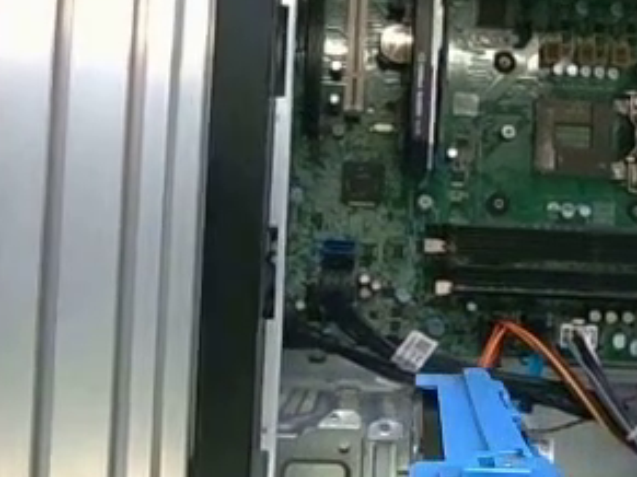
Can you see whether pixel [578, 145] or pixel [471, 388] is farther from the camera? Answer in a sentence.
As for pixel [578, 145] and pixel [471, 388], the farther away is pixel [578, 145].
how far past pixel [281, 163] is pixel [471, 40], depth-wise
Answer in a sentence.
From the viewpoint, pixel [471, 40] is farther than pixel [281, 163] by approximately 15.4 centimeters.
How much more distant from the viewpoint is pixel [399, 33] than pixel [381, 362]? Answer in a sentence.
The depth gap between pixel [381, 362] and the farther pixel [399, 33] is 6.3 centimeters.
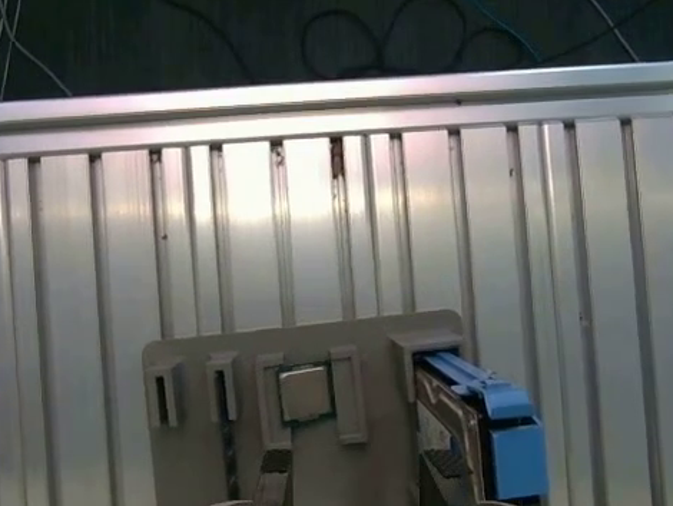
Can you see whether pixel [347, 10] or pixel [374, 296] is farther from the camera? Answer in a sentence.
As for pixel [347, 10] and pixel [374, 296], the farther away is pixel [347, 10].
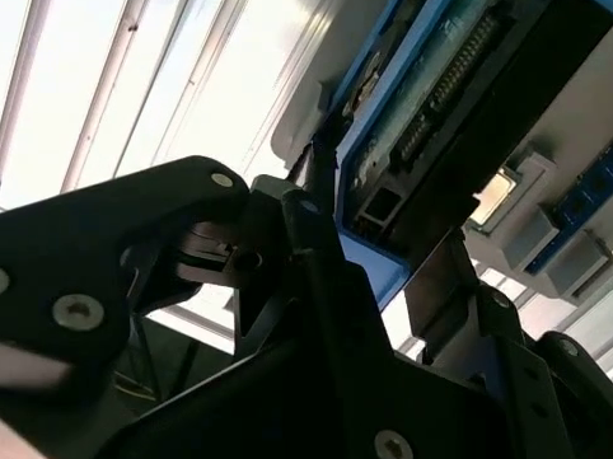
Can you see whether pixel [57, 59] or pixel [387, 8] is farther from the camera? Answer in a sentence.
As for pixel [57, 59] and pixel [387, 8], the farther away is pixel [57, 59].
